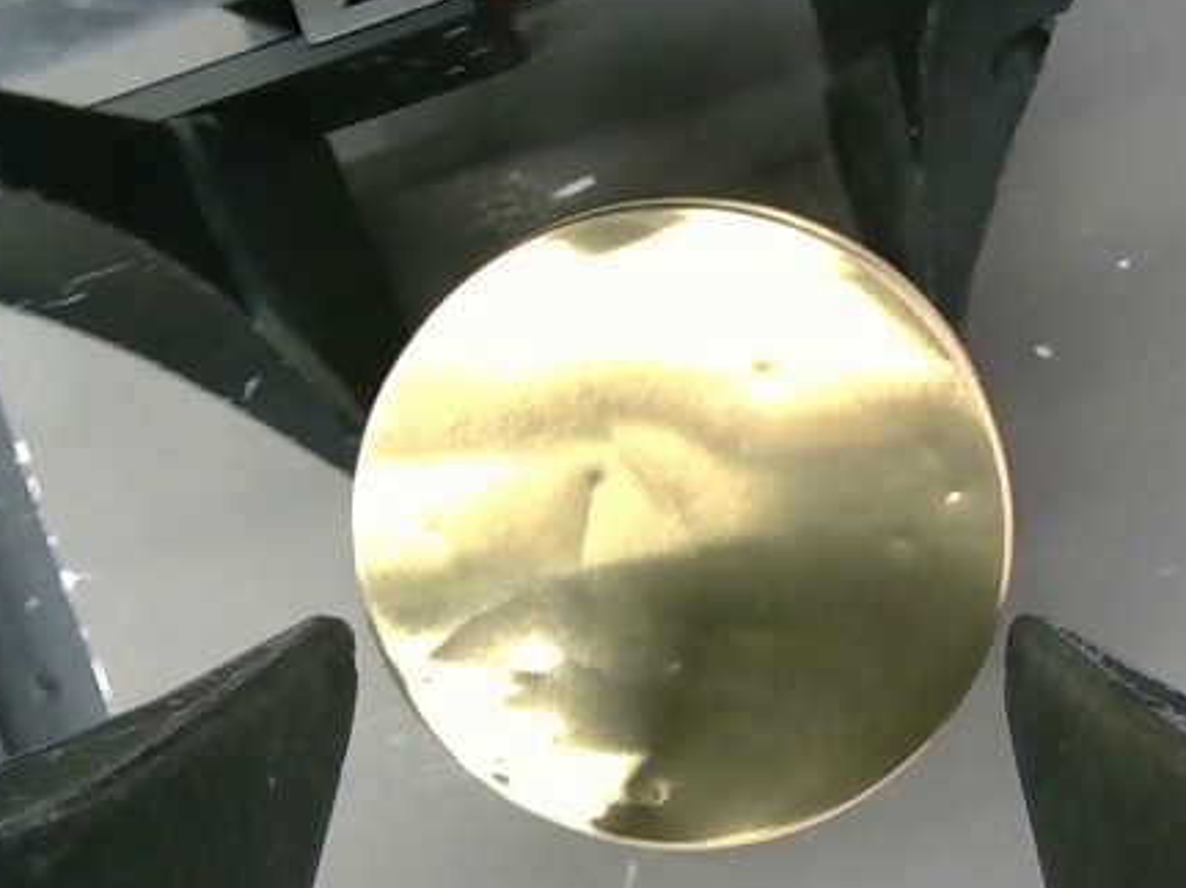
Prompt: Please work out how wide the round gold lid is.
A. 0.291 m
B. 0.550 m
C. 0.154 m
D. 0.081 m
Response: D. 0.081 m

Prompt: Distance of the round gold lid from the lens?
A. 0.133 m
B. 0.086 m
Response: A. 0.133 m

